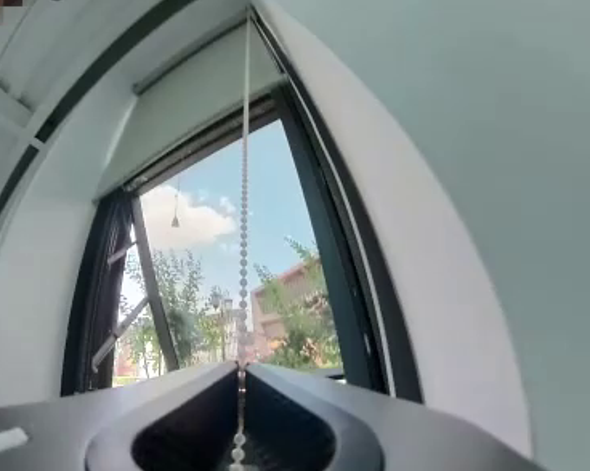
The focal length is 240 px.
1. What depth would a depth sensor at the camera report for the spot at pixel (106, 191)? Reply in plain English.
67.8 centimeters from the camera.
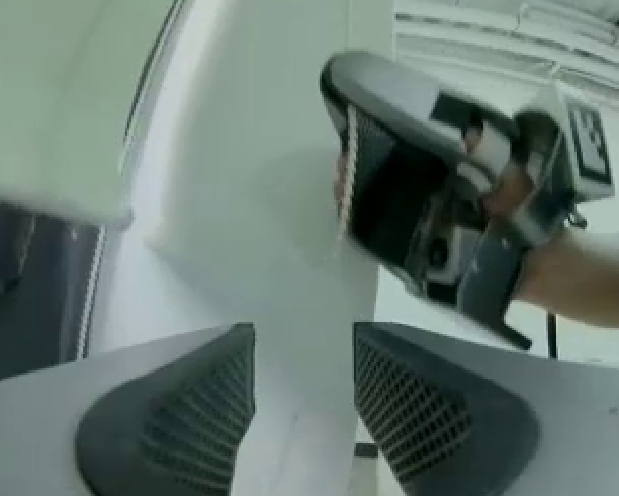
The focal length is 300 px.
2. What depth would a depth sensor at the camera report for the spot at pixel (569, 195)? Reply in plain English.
12.9 centimeters from the camera.
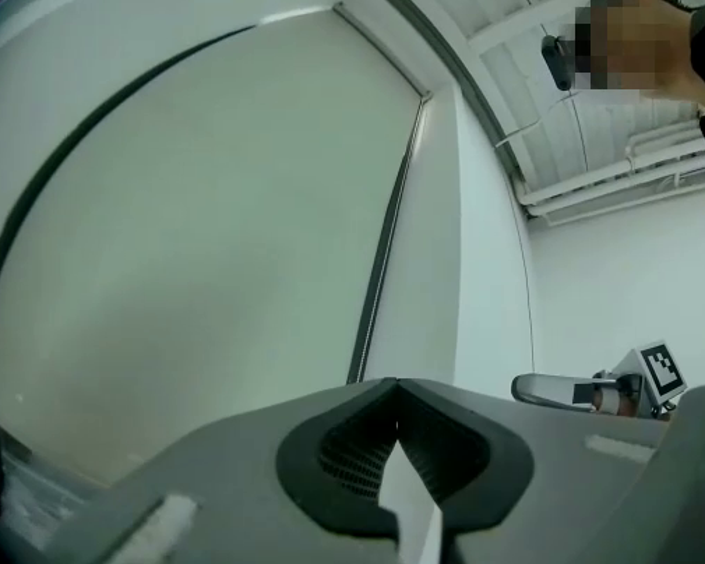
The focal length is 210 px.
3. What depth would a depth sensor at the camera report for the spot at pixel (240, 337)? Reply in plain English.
35.3 centimeters from the camera.
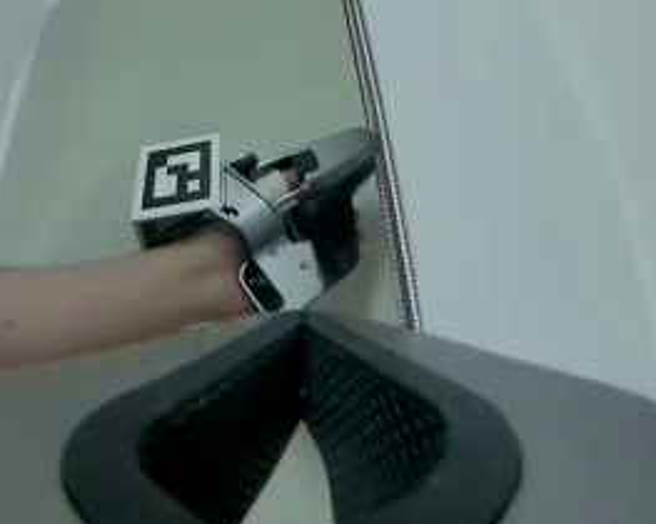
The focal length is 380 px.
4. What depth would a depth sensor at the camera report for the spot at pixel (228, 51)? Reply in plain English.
50.2 centimeters from the camera.
